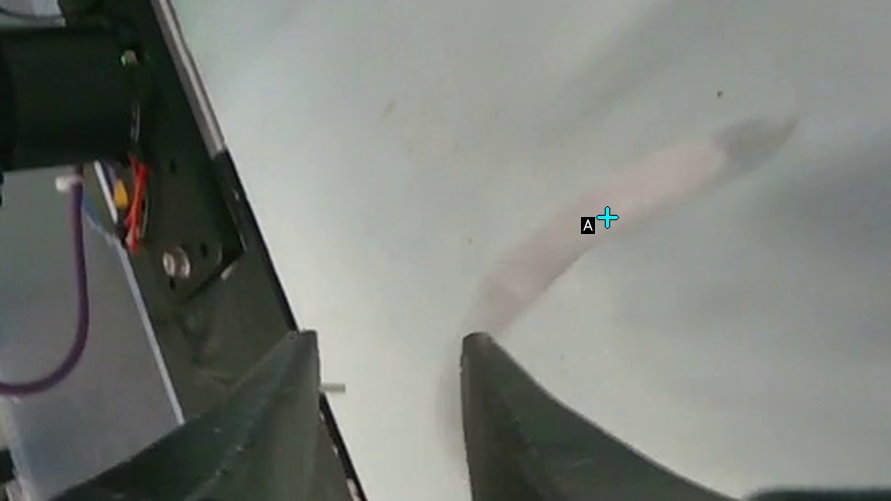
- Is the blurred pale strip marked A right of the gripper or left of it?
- right
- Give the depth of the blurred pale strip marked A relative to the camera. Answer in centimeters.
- 19.6cm
